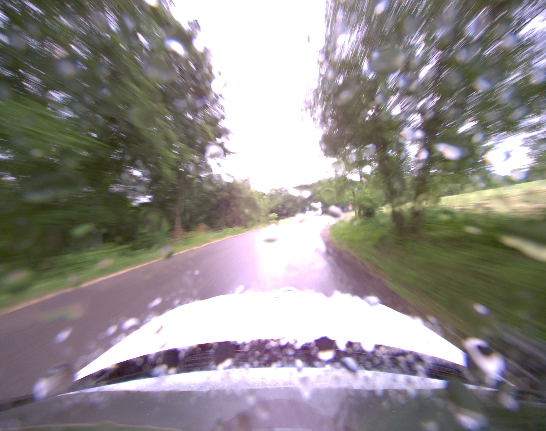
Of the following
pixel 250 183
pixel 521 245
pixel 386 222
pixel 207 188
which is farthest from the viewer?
pixel 250 183

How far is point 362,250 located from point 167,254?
306 inches

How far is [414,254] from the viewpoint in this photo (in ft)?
18.2

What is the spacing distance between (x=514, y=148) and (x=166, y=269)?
11076 mm

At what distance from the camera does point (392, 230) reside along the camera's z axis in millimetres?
7653

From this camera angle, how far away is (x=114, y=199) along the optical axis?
1573 centimetres

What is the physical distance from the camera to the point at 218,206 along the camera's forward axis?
85.4ft

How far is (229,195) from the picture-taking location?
25300 millimetres

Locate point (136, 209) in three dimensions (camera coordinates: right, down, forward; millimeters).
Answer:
(-13831, -451, 20190)

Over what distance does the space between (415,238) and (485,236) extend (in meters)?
1.66

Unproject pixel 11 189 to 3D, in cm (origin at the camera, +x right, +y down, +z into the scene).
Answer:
(-889, -83, 684)

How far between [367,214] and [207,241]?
1095 cm

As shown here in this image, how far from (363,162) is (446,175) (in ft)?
21.5

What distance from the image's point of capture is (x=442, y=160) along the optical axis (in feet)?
26.5

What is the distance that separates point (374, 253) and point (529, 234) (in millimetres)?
3822

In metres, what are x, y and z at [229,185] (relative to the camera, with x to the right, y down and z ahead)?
(-5.83, -3.48, 25.15)

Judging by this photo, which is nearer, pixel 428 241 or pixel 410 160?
pixel 428 241

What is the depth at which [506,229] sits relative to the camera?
6.39m

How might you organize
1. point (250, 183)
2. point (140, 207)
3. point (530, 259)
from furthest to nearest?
point (250, 183) > point (140, 207) > point (530, 259)

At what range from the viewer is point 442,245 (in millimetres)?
5916

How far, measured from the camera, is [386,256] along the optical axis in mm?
6945

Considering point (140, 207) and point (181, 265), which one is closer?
point (181, 265)

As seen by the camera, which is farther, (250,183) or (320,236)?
(250,183)
